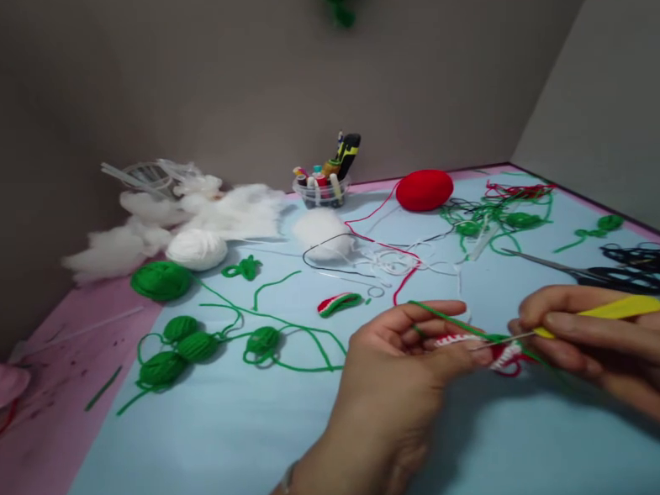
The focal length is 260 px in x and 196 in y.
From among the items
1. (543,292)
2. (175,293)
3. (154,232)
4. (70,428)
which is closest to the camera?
(543,292)

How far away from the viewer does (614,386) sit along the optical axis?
17.5cm

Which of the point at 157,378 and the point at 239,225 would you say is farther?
the point at 239,225

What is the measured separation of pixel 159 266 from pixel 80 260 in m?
0.14

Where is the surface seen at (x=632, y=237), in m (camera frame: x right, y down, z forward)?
(0.363, -0.017, 0.359)

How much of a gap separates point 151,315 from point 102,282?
137mm

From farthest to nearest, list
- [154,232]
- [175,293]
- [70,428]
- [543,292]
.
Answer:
[154,232] → [175,293] → [70,428] → [543,292]

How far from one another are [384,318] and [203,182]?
421 mm

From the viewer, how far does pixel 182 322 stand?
0.27m

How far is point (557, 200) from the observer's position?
0.45 metres

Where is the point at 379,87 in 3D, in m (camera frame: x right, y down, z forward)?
(0.129, -0.571, 0.718)

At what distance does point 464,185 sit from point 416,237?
21.4 cm

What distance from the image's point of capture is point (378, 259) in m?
0.35

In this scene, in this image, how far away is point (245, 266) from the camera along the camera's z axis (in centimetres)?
35.7

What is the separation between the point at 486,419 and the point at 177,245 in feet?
1.25

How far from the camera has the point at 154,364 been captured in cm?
23.2

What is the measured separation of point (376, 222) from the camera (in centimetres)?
43.9

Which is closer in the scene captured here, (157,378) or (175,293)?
(157,378)

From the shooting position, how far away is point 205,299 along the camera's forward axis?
0.32m

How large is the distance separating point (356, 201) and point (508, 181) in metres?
0.27

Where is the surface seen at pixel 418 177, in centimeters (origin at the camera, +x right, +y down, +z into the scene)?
(13.6, -14.5, 42.5)

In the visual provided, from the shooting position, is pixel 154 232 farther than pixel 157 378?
Yes

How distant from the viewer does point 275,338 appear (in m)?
0.26
